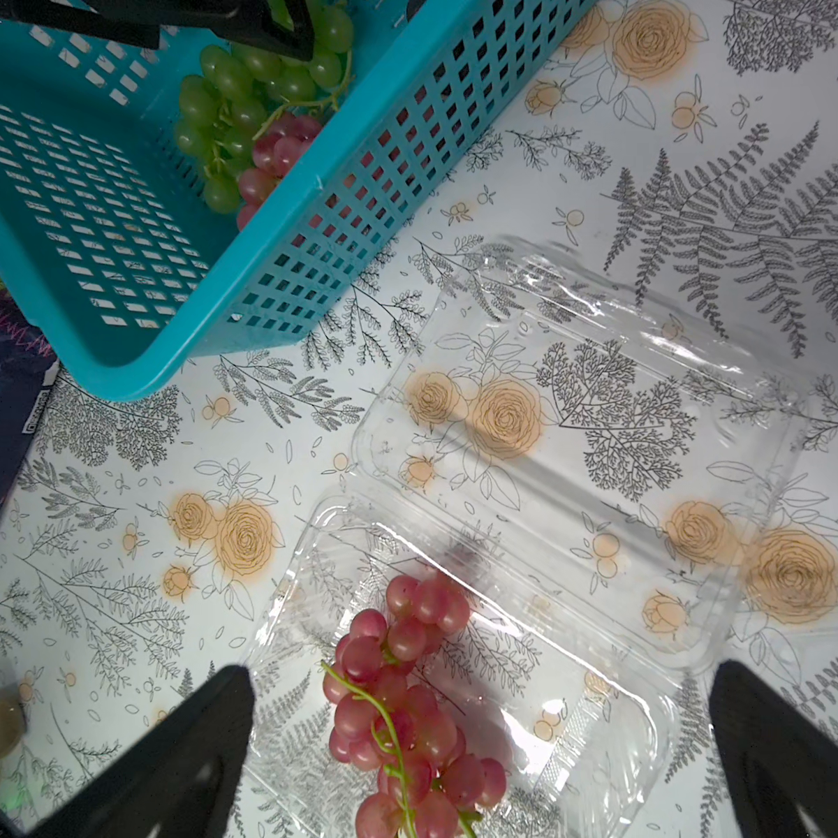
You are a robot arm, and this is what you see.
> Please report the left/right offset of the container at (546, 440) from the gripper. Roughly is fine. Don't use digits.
right four centimetres
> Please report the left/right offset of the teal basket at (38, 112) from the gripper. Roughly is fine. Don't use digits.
left twenty-five centimetres
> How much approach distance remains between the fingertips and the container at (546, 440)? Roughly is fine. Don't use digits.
fifteen centimetres
